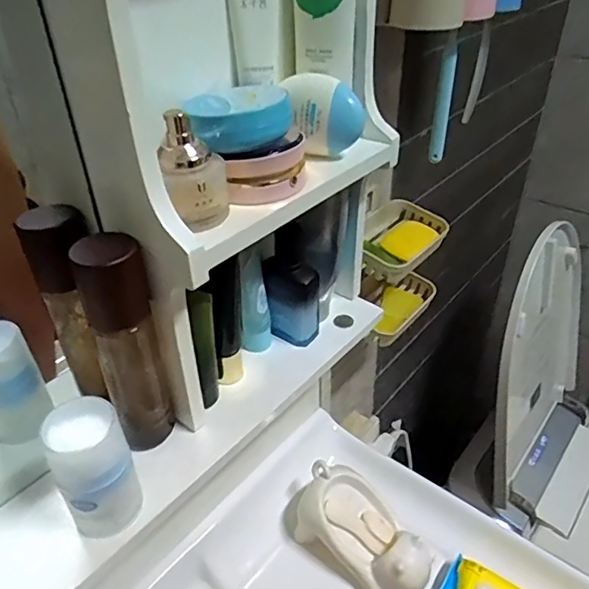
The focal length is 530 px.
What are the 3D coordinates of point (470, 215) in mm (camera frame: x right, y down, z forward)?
(409, -184, 1224)

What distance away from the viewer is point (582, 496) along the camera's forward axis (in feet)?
3.46

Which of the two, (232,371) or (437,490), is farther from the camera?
(437,490)

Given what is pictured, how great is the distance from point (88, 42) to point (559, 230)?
2.924 feet

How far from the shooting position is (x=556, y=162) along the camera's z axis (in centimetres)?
110.7

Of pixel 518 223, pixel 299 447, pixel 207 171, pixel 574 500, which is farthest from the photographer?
pixel 518 223

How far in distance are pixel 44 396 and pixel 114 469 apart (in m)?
0.14

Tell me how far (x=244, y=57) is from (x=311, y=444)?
19.31 inches

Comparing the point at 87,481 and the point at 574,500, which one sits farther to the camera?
the point at 574,500

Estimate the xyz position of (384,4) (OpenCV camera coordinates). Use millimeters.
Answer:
(77, -247, 449)

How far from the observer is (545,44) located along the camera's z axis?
3.180ft

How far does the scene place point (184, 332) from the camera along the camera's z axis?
37.2 cm

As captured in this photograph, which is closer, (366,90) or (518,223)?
(366,90)

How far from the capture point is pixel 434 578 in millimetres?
594

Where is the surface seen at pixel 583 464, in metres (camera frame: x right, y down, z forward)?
(0.603, 0.355, 1.105)

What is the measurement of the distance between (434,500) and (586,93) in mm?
882

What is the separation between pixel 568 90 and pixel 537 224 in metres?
0.29

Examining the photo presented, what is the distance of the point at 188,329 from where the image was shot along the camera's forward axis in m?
0.37

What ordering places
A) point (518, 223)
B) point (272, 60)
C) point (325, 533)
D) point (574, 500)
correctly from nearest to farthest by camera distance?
point (272, 60) < point (325, 533) < point (574, 500) < point (518, 223)

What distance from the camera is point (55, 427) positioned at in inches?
12.66

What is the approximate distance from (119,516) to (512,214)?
1.10 m

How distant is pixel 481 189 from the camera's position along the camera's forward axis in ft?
3.94

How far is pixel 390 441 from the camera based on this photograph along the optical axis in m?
0.86
